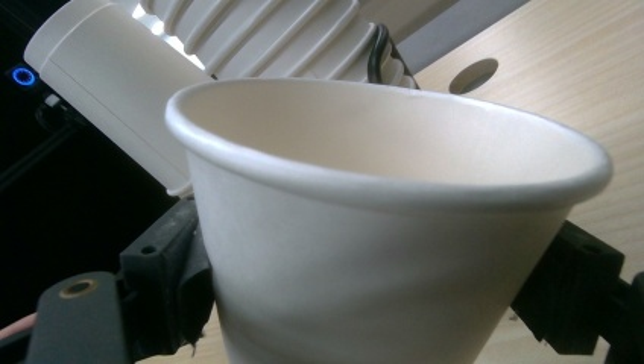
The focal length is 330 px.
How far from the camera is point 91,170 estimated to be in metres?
1.281

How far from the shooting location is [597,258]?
6.3 centimetres

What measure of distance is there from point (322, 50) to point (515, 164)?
0.106 metres

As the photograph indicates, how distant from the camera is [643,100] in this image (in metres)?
0.189

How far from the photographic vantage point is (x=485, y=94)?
295 mm

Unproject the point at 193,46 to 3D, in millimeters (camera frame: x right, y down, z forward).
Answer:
(-65, -69, 166)

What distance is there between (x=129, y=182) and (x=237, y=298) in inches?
59.54

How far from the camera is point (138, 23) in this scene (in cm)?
19.4

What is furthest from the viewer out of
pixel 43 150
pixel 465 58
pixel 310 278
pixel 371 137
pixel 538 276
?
pixel 43 150

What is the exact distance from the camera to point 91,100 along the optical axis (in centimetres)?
18.8

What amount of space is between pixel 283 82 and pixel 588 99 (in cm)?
22.2

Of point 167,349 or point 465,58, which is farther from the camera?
point 465,58

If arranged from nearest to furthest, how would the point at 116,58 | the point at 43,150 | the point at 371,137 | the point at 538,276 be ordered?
the point at 538,276 → the point at 371,137 → the point at 116,58 → the point at 43,150

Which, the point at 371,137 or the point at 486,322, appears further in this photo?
the point at 371,137

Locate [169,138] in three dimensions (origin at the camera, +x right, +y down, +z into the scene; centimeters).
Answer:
(-9.2, -2.6, 20.0)

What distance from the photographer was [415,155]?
3.93 inches

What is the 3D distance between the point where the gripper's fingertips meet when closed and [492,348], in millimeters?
116

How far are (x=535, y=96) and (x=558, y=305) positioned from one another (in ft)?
0.772

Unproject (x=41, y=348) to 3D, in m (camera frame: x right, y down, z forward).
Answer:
(-0.039, 0.023, 0.046)

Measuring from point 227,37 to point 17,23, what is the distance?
1.504 metres

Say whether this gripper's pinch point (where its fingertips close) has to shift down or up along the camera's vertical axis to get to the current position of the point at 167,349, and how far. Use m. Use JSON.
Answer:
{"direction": "down", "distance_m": 0.028}

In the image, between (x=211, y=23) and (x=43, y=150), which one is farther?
(x=43, y=150)

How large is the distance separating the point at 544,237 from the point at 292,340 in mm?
47

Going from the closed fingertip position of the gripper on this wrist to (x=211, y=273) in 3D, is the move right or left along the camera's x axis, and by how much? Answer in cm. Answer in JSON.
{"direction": "left", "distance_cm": 3.2}

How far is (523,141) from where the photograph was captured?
8.0 centimetres

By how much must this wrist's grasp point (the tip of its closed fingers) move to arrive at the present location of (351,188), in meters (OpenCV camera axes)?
(-0.005, -0.006, -0.072)

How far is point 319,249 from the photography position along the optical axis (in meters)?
0.047
